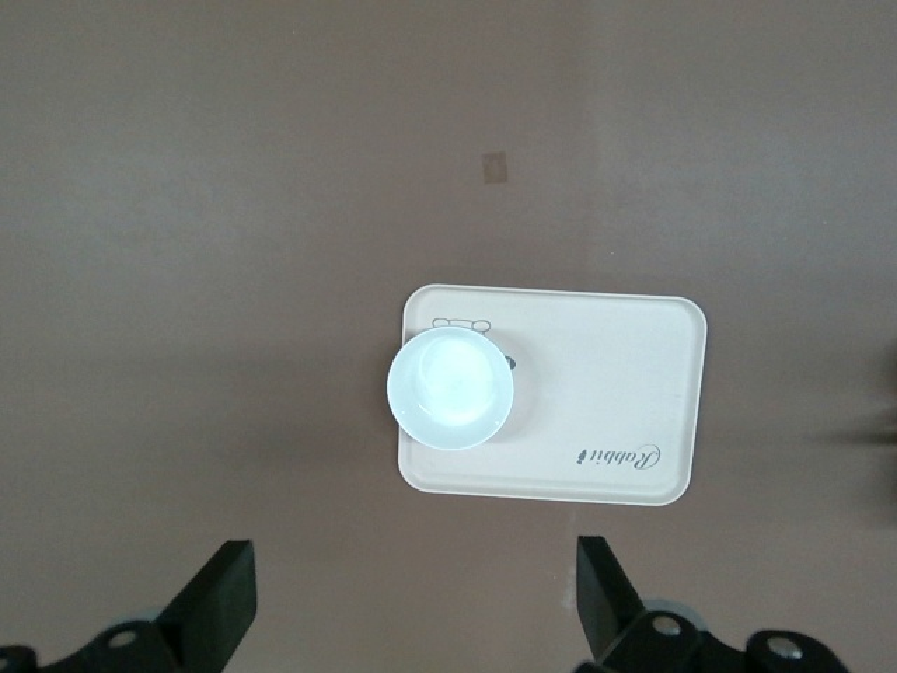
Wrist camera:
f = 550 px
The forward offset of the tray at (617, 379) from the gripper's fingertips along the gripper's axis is 39.5 cm.
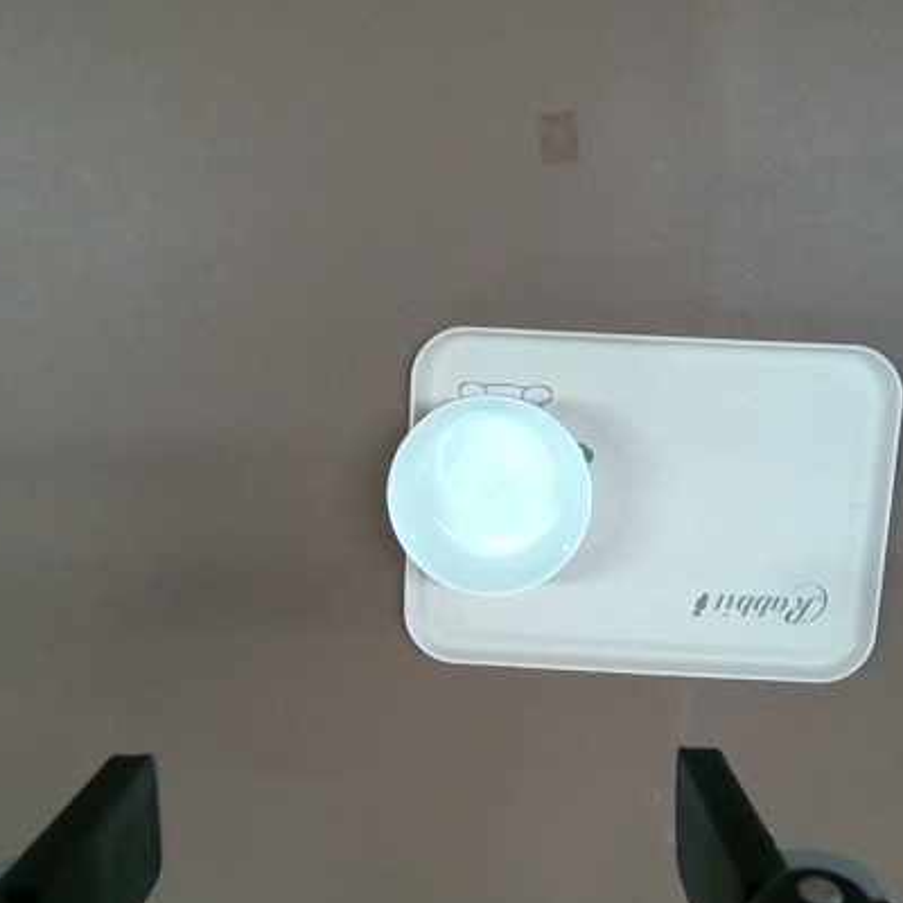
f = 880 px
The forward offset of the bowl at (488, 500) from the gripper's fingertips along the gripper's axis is 38.3 cm.
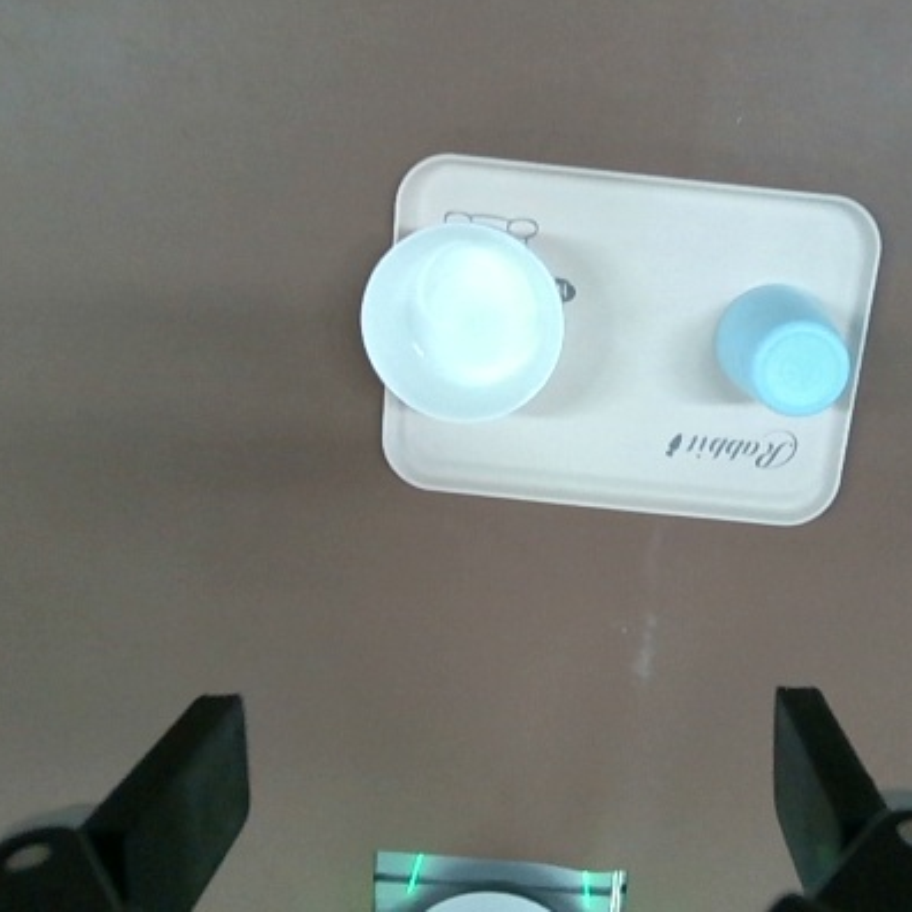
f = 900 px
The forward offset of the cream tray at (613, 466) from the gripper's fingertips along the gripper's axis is 43.4 cm.
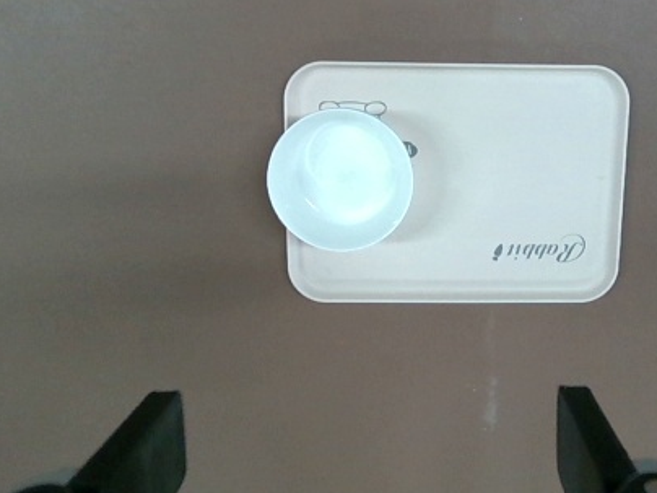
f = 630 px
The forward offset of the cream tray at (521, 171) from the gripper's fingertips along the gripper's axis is 41.3 cm.
